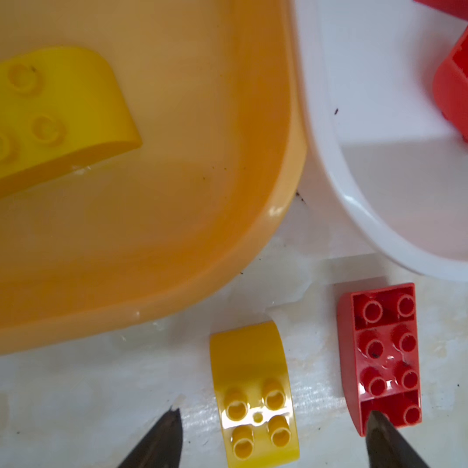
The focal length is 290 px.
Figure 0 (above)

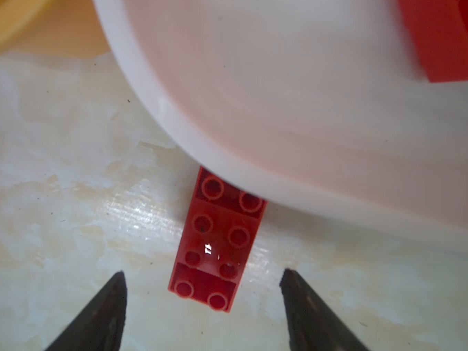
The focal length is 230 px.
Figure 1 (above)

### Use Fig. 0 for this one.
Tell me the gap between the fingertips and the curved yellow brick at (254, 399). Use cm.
3.2 centimetres from the fingertips.

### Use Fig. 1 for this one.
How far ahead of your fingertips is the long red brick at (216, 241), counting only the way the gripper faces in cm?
Around 1.4 centimetres to go.

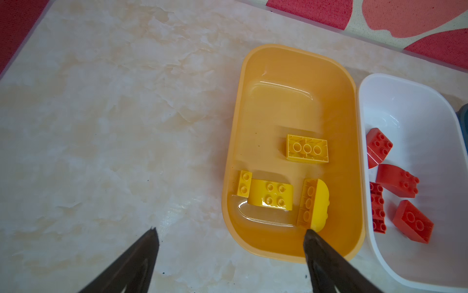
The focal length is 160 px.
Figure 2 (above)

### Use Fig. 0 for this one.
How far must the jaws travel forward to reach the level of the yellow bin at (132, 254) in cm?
Around 5.1 centimetres forward.

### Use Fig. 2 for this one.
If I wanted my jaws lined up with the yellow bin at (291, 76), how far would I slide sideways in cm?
Best guess: 10.2 centimetres to the right.

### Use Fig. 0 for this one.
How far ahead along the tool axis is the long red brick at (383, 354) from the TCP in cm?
3.9 centimetres or so.

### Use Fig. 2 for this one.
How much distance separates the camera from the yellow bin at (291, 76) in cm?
26.5 centimetres from the camera.

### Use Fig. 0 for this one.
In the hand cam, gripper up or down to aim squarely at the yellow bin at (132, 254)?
Up, in the camera frame.

